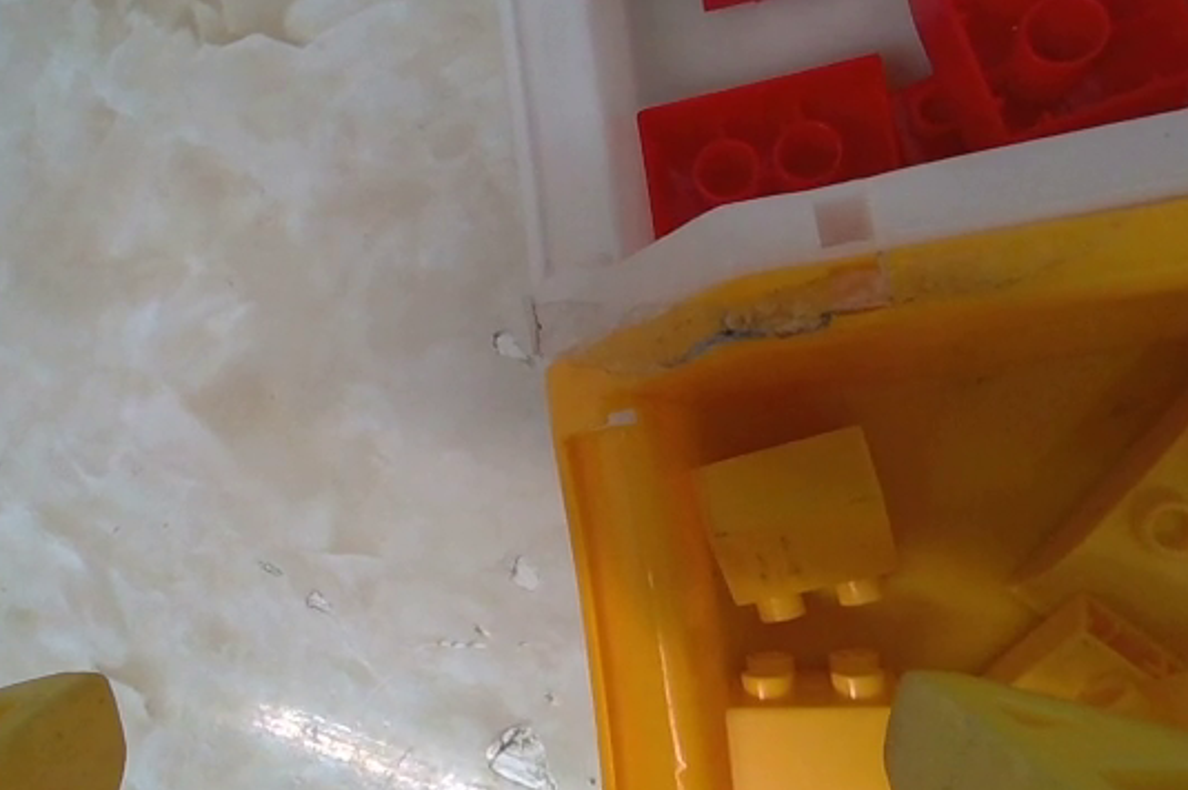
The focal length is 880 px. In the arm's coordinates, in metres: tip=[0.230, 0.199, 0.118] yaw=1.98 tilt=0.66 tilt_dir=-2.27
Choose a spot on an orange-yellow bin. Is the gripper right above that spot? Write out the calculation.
Orange-yellow bin: pixel (600, 578)
Going straight down, the gripper lands at: (628, 628)
Error right in the image ≈ -0.006 m
Error up in the image ≈ 0.008 m
Image right, in the arm's axes = (cos(yaw), sin(yaw)) = (cos(1.98), sin(1.98)) = (-0.398, 0.917)
Image up, in the arm's axes = (-sin(yaw), cos(yaw)) = (-0.917, -0.398)
Move = error right * image right + error up * image up = -0.006 * (-0.398, 0.917) + 0.008 * (-0.917, -0.398) = (-0.005, -0.009) m
Target = tip + move = (0.230, 0.199) + (-0.005, -0.009) = (0.225, 0.190) m
Length of the move = sqrt((-0.005)^2 + (-0.009)^2) = 0.010 m
Lined up (within 0.02 m)? 0.010 < 0.02, so yes
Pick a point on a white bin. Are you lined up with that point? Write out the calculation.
White bin: pixel (556, 112)
Going straight down, the gripper lands at: (628, 628)
Error right in the image ≈ -0.012 m
Error up in the image ≈ 0.100 m
Image right, in the arm's axes = (cos(yaw), sin(yaw)) = (cos(1.98), sin(1.98)) = (-0.398, 0.917)
Image up, in the arm's axes = (-sin(yaw), cos(yaw)) = (-0.917, -0.398)
Move = error right * image right + error up * image up = -0.012 * (-0.398, 0.917) + 0.100 * (-0.917, -0.398) = (-0.087, -0.051) m
Target = tip + move = (0.230, 0.199) + (-0.087, -0.051) = (0.143, 0.148) m
Length of the move = sqrt((-0.087)^2 + (-0.051)^2) = 0.101 m
Lined up (within 0.02 m)? 0.101 >= 0.02, so no
